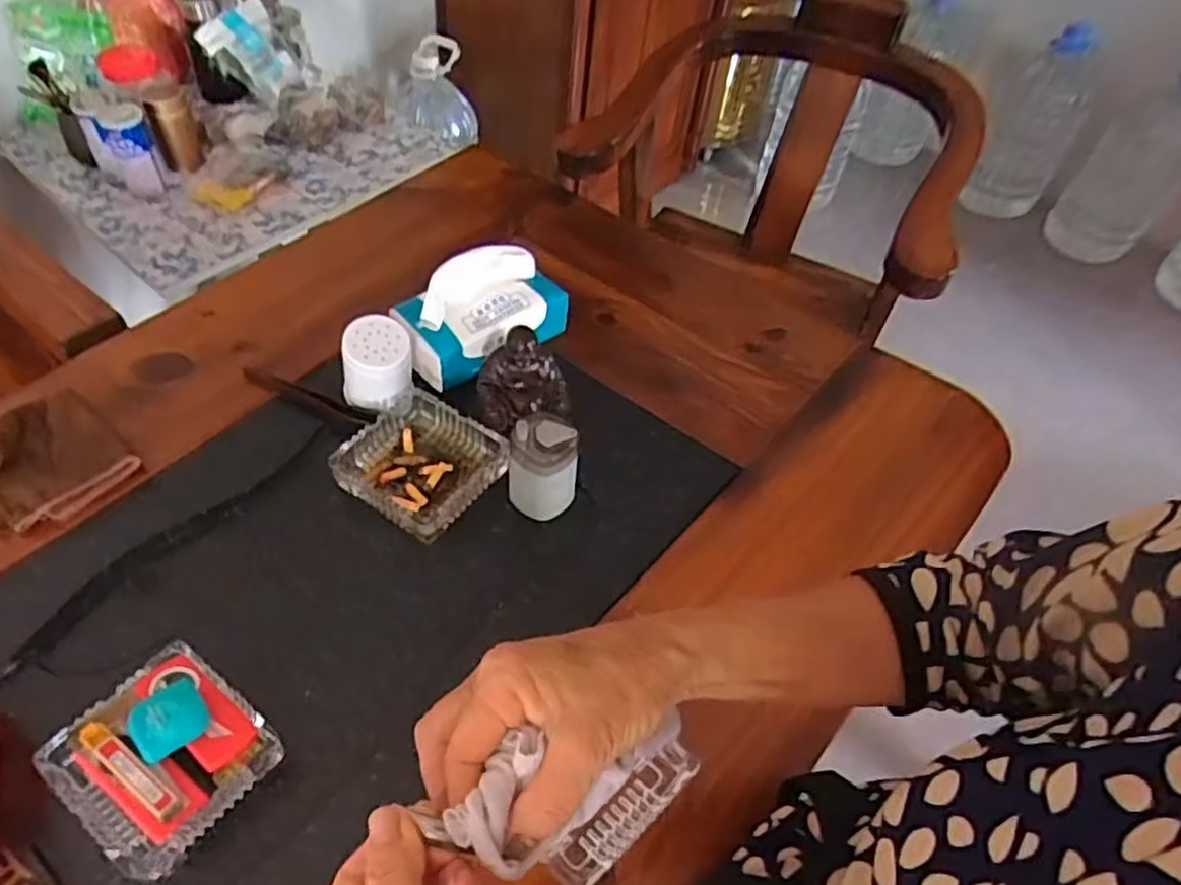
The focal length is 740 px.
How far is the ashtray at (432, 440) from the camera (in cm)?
68.3
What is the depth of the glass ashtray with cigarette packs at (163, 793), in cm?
51.5
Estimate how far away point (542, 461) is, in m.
0.622
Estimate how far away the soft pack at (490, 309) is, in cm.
74.7
